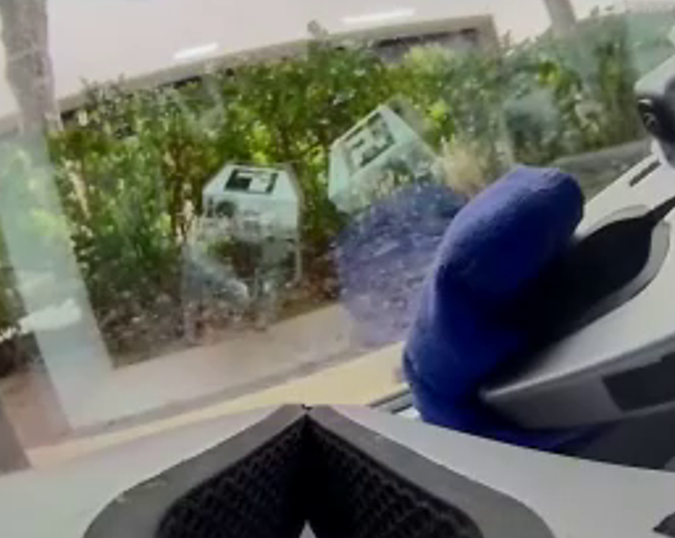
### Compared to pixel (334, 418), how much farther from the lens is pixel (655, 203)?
0.8in

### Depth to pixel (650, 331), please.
3.8in

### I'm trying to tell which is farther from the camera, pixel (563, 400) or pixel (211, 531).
pixel (563, 400)

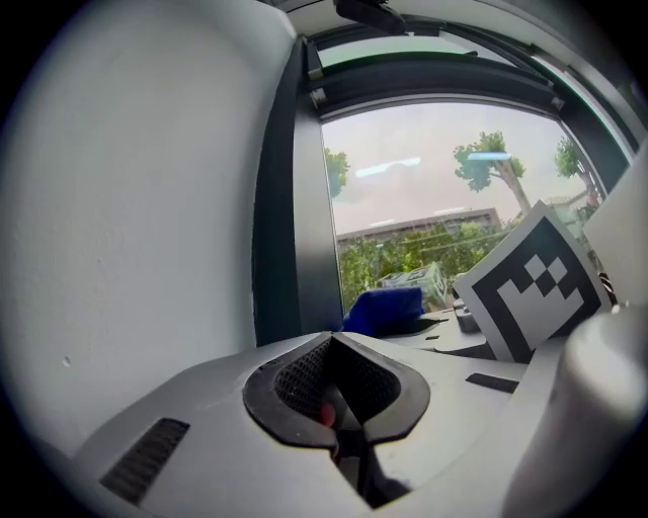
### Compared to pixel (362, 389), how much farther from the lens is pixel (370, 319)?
3.2in

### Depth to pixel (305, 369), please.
2.8in

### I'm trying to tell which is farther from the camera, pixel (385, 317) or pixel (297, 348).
pixel (385, 317)

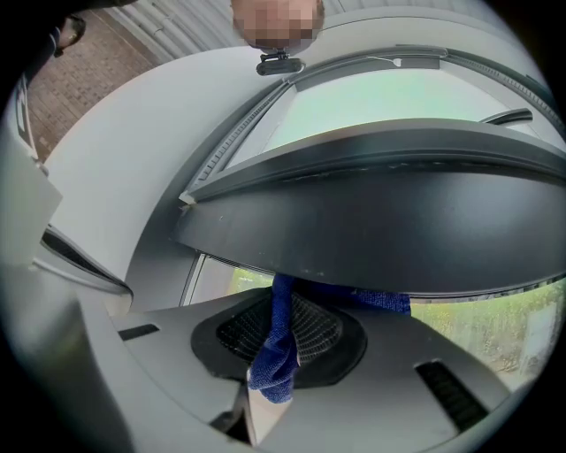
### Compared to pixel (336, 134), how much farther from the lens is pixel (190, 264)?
5.9in

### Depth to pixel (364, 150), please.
2.9in

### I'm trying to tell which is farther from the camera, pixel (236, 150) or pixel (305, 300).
pixel (236, 150)

